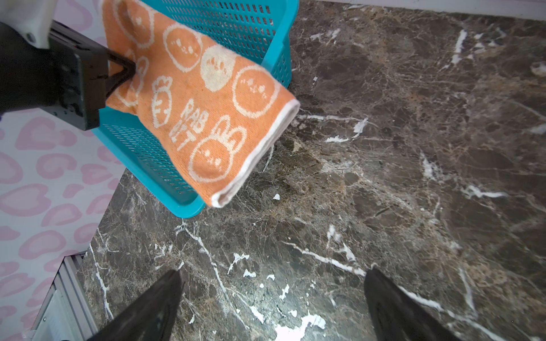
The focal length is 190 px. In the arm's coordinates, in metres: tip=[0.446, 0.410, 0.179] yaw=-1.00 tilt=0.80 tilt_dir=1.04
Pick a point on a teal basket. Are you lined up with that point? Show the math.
Teal basket: at (251, 26)
Where the gripper would land, going straight down: (326, 242)
Gap right in the image: about -0.071 m
Gap up in the image: about 0.273 m
Image right, in the arm's axes = (cos(yaw), sin(yaw)) = (cos(-1.00), sin(-1.00)) = (0.540, -0.841)
Image up, in the arm's axes = (-sin(yaw), cos(yaw)) = (0.841, 0.540)
Move = gap right * image right + gap up * image up = -0.071 * (0.540, -0.841) + 0.273 * (0.841, 0.540) = (0.191, 0.207) m
Goal = tip + move = (0.446, 0.410) + (0.191, 0.207) = (0.637, 0.617) m
Length of the move = sqrt(0.191^2 + 0.207^2) = 0.282 m
Lined up (within 0.02 m)? 0.282 >= 0.02, so no
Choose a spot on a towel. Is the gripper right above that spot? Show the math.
Towel: at (217, 110)
Where the gripper would land, going straight down: (326, 242)
Gap right in the image: about -0.086 m
Gap up in the image: about 0.134 m
Image right, in the arm's axes = (cos(yaw), sin(yaw)) = (cos(-1.00), sin(-1.00)) = (0.540, -0.841)
Image up, in the arm's axes = (-sin(yaw), cos(yaw)) = (0.841, 0.540)
Move = gap right * image right + gap up * image up = -0.086 * (0.540, -0.841) + 0.134 * (0.841, 0.540) = (0.066, 0.145) m
Goal = tip + move = (0.446, 0.410) + (0.066, 0.145) = (0.512, 0.555) m
Length of the move = sqrt(0.066^2 + 0.145^2) = 0.159 m
Lined up (within 0.02 m)? 0.159 >= 0.02, so no
